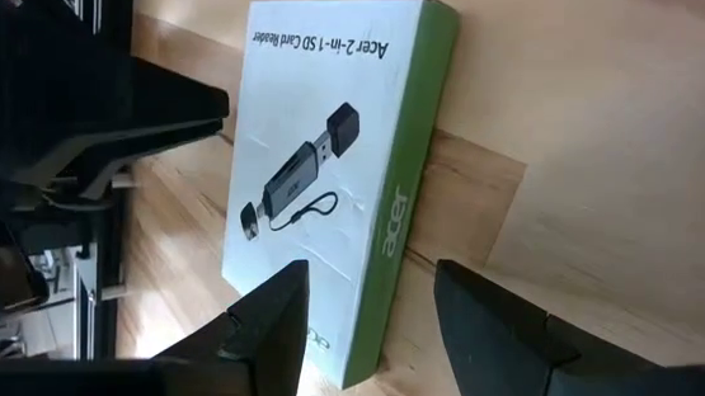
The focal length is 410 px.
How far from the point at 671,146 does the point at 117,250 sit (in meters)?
0.345

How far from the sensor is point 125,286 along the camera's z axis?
1.018 feet

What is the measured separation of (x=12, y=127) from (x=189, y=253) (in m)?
0.104

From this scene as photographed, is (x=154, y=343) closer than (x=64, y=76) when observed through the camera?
No

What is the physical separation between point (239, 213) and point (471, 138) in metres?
0.093

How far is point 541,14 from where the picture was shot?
86 millimetres

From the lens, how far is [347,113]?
0.368ft

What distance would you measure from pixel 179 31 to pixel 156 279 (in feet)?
0.501

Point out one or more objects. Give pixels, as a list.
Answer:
- white card (320, 169)

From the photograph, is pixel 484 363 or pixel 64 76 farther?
pixel 64 76

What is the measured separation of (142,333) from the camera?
288mm

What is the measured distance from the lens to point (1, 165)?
0.144 m

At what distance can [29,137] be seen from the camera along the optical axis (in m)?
0.142

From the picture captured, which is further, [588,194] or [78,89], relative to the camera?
[78,89]

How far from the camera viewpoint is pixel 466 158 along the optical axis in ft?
0.329

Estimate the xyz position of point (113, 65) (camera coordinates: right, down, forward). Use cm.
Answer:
(-8.6, -4.8, 14.7)

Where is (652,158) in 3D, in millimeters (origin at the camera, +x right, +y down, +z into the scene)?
(54, -7, 74)

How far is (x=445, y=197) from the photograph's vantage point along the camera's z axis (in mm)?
105
